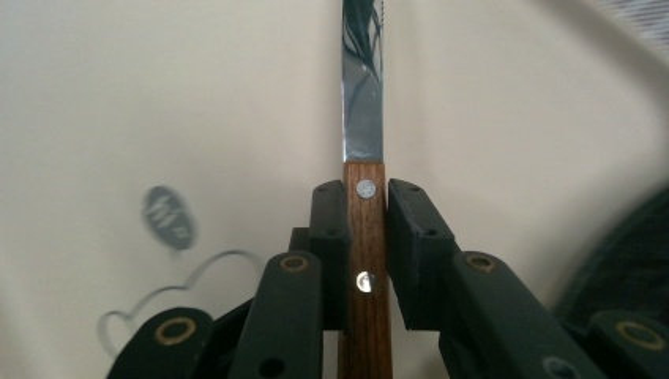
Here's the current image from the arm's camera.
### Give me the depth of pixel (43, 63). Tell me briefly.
About 17.4 cm.

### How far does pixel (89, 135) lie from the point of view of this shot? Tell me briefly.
16.3 cm, roughly.

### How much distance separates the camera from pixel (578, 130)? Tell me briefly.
Close to 13.0 cm.

